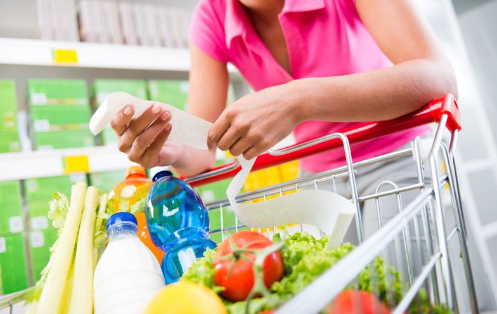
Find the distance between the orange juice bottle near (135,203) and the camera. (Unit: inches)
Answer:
Roughly 39.8 inches.
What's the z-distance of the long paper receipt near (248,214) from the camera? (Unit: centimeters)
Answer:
Roughly 88.3 centimeters.
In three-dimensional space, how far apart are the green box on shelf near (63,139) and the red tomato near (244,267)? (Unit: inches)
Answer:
Roughly 50.6 inches.
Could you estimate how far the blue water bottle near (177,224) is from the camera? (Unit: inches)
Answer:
Roughly 36.6 inches.
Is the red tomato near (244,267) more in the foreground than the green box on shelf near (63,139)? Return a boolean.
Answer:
True
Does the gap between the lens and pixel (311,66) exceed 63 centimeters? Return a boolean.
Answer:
True
